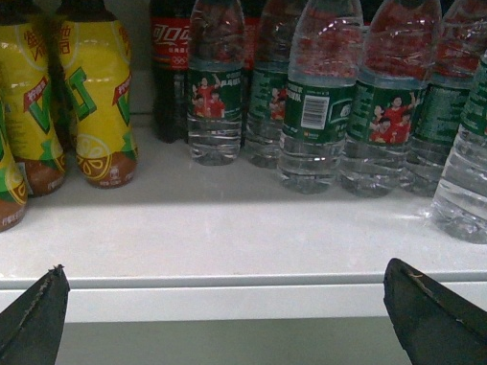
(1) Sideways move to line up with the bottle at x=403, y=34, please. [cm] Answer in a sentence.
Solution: The arm's lateral step to align the jaws with the bottle at x=403, y=34 is 17.5 centimetres to the right.
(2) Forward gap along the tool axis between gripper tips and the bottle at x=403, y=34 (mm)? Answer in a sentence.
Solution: The approach depth from the fingertips to the bottle at x=403, y=34 is about 277 millimetres.
